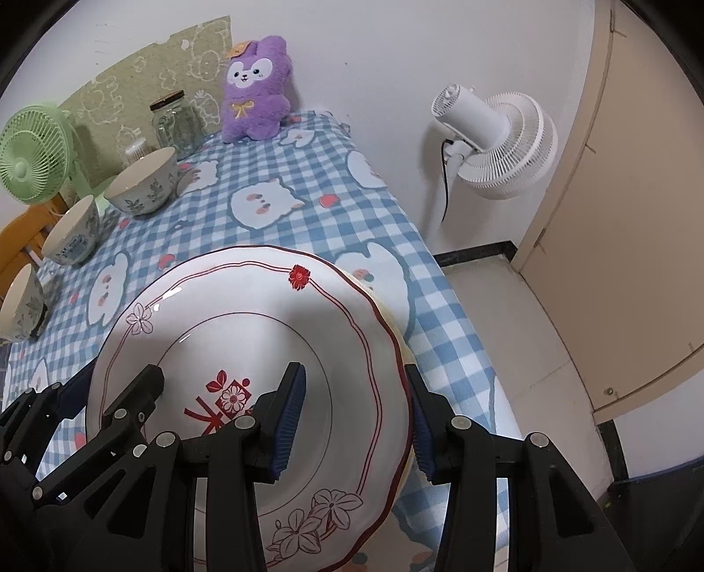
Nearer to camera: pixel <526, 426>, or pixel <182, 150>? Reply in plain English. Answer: Between pixel <182, 150> and pixel <526, 426>, the nearer to the camera turns out to be pixel <182, 150>.
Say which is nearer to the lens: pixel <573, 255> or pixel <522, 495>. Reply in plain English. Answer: From the camera's viewpoint, the closer of pixel <573, 255> and pixel <522, 495> is pixel <522, 495>.
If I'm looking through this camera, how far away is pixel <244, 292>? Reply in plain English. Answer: Pixel <244, 292> is at a depth of 14.4 cm.
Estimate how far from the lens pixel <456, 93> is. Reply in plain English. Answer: Pixel <456, 93> has a depth from the camera of 37.8 cm.
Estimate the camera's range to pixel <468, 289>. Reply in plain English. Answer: From where the picture was taken, pixel <468, 289> is about 110.1 cm away.
